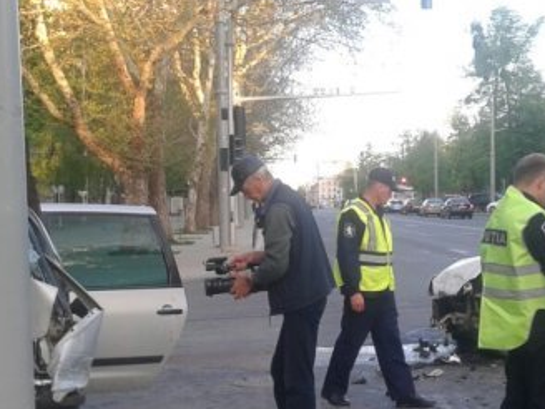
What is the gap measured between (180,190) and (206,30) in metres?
30.5

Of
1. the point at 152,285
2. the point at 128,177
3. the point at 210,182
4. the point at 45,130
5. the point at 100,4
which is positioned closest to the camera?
the point at 152,285

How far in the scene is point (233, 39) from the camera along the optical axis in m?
37.2

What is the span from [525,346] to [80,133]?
25672mm

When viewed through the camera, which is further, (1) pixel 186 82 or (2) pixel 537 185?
(1) pixel 186 82

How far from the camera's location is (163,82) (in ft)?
114

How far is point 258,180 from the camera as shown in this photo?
6.70 metres

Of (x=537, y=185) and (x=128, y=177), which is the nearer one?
(x=537, y=185)

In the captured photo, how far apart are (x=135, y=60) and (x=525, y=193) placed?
24951 millimetres

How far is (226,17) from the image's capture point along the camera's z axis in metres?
30.6

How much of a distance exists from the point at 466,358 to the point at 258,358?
215 cm

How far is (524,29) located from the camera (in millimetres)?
67041

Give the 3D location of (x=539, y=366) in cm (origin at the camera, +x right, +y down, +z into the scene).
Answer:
(137, 83, 587)

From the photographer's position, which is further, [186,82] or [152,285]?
[186,82]

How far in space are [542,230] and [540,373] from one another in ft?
2.41

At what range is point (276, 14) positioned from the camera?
3485 cm

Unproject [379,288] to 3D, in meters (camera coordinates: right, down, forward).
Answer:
(0.85, 0.66, 9.16)

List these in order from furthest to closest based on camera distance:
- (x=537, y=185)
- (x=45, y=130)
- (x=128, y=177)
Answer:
(x=45, y=130)
(x=128, y=177)
(x=537, y=185)

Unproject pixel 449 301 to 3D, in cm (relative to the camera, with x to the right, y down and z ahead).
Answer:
(179, 98, 1168)

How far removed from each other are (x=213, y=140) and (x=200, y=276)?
24.1 m

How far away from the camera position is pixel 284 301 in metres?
6.56

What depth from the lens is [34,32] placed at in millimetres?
28764

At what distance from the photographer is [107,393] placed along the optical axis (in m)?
9.07
